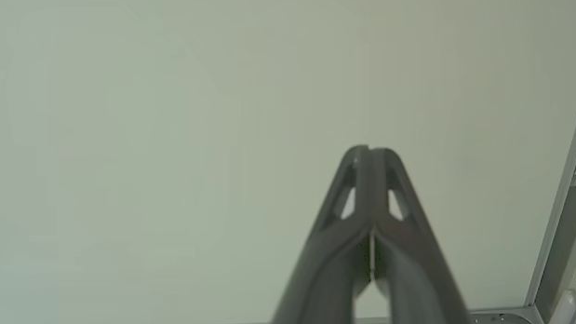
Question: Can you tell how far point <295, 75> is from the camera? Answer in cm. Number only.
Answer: 65.9

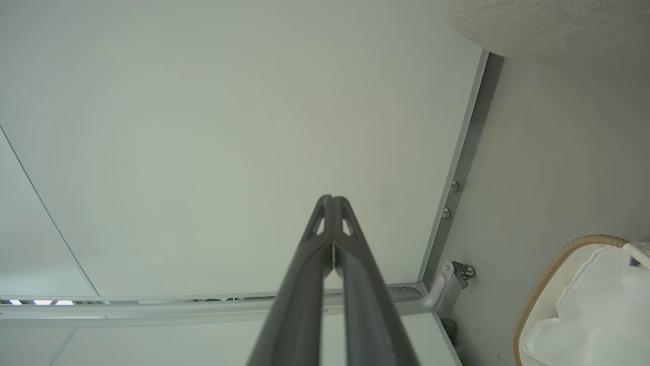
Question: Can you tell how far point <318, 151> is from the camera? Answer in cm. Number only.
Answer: 66.1

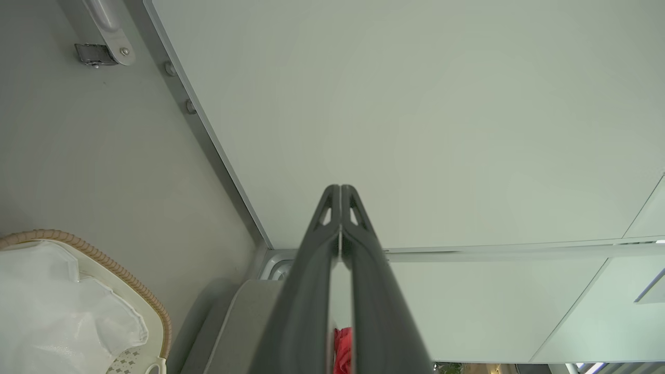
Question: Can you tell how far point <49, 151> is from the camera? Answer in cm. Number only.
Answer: 34.0

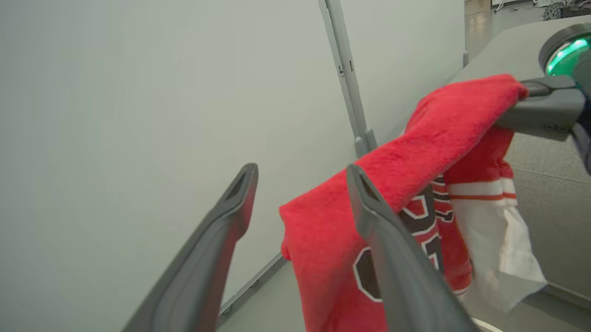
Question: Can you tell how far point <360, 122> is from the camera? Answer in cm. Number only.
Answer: 79.6

